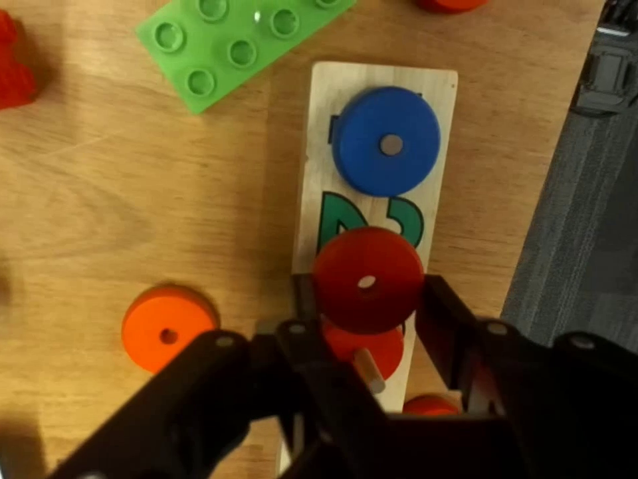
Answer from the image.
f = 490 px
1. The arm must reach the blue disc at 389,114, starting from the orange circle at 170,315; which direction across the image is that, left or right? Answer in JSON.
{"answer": "right"}
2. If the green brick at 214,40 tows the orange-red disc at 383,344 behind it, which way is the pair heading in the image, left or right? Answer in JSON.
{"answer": "left"}
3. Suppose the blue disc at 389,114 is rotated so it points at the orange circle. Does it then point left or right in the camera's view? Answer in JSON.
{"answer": "left"}
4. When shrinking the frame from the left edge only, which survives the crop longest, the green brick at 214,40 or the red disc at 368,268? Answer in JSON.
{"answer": "the red disc"}
